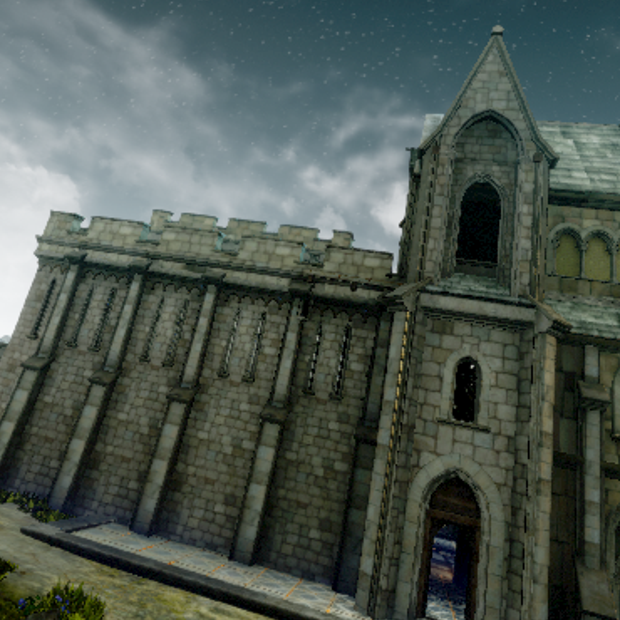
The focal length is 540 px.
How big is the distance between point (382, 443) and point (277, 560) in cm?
530

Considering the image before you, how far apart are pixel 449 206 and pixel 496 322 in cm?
428

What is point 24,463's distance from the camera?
19998mm

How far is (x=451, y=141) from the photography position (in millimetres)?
18351

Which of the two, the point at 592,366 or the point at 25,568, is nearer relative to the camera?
the point at 25,568

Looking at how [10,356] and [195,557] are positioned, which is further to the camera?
[10,356]

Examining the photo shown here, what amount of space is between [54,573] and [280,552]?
7208 millimetres

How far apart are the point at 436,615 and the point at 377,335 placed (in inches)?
321

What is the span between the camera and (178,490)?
746 inches

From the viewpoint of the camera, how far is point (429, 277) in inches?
682

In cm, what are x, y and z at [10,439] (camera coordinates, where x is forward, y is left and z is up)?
(1970, 1083, -457)

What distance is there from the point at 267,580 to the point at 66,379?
1055 cm

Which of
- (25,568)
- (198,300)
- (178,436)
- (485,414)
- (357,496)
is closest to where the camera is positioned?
(25,568)

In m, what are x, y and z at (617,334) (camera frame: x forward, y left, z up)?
(16.99, -9.25, -0.60)

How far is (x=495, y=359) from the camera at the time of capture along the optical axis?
1655cm

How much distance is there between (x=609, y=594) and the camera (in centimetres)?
1510

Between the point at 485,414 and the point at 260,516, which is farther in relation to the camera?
the point at 260,516

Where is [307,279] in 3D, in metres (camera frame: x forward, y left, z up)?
(20.05, 0.13, 1.25)

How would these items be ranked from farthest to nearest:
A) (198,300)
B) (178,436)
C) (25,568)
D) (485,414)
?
(198,300) → (178,436) → (485,414) → (25,568)

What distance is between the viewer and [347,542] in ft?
56.6

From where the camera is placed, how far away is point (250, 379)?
19.7 meters

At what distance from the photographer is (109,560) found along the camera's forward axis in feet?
47.8

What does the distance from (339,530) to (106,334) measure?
11.1 meters
